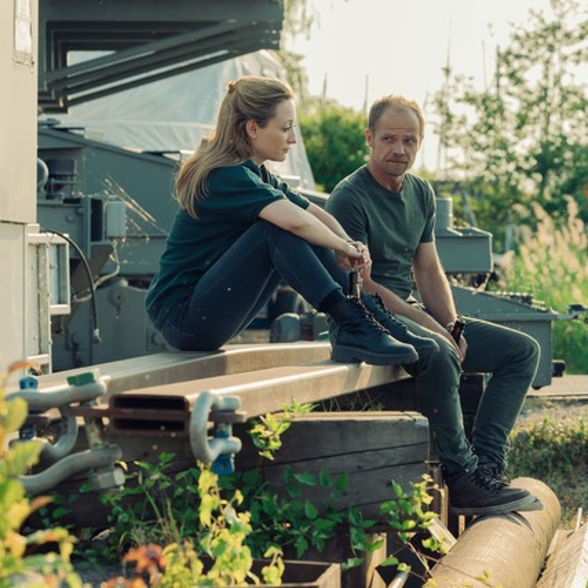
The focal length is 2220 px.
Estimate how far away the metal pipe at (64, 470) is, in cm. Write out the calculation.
Endpoints: (23, 486), (119, 449)
Physical size ≈ 25.6 cm
Apparent size = sqrt((119 - 23)^2 + (486 - 449)^2) = 103 px
Depth = focal length * physical size / apparent size = 2220 * 25.6 / 103 = 551.8 cm
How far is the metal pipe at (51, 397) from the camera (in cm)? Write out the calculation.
Endpoints: (7, 397), (105, 382)
Physical size ≈ 24.1 cm
Apparent size = sqrt((105 - 7)^2 + (397 - 382)^2) = 99 px
Depth = focal length * physical size / apparent size = 2220 * 24.1 / 99 = 540.4 cm
